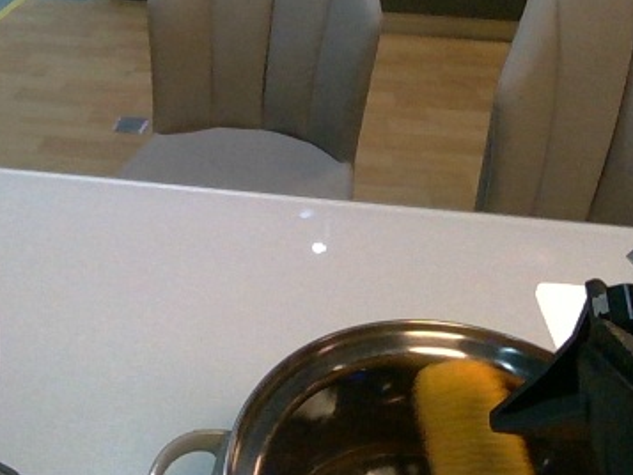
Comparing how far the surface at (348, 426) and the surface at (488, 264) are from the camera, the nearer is the surface at (348, 426).
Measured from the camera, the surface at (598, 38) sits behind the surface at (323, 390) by 770 mm.
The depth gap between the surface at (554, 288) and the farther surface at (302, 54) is 747 mm.
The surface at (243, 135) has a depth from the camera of 1574 mm.
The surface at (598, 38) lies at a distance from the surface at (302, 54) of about 572 mm.
